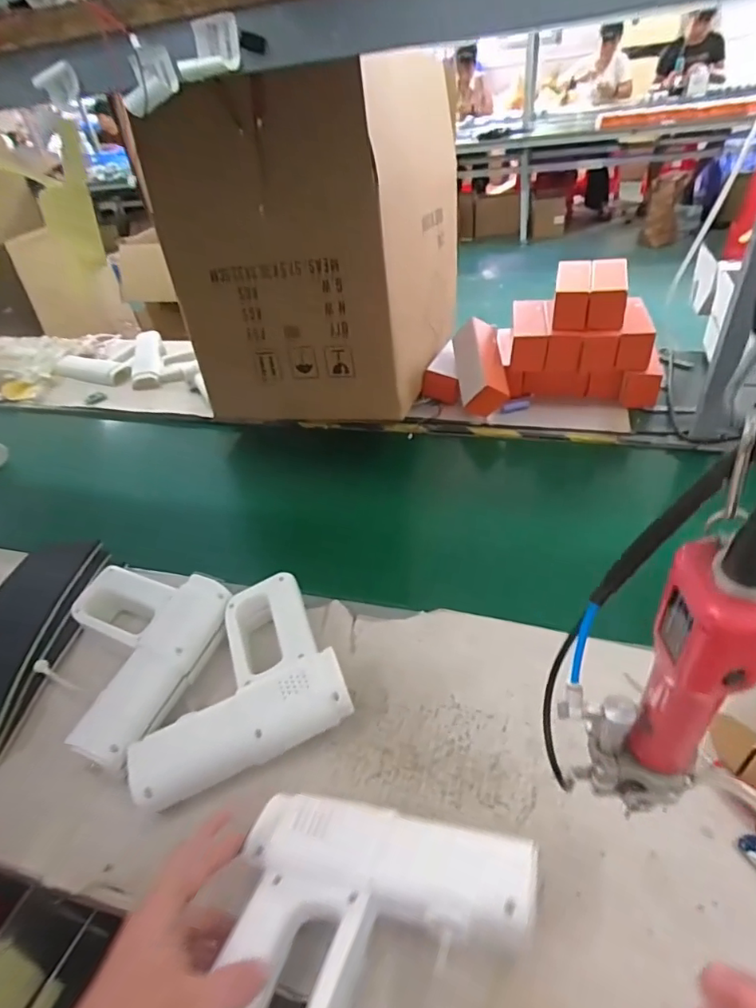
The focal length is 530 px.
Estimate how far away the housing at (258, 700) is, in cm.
55.4
